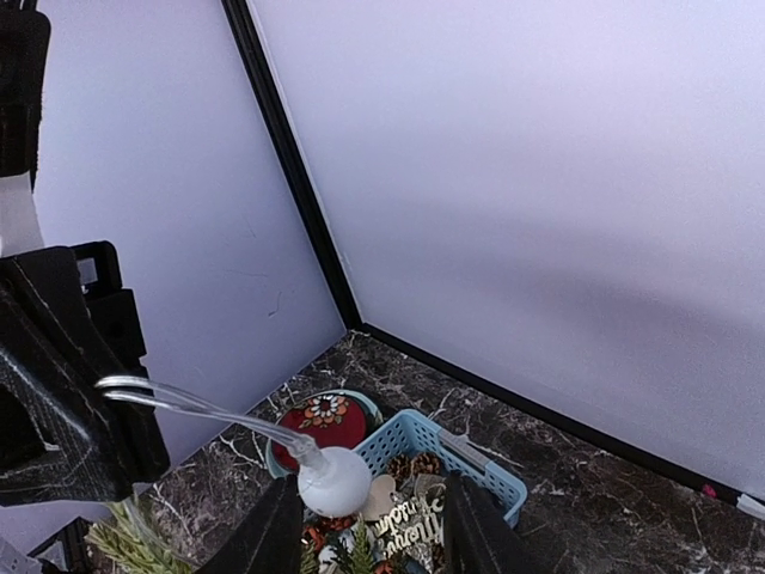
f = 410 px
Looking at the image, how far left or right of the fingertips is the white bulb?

0.7 centimeters to the left or so.

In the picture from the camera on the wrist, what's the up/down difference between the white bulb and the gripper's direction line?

It's 2.0 centimeters up.

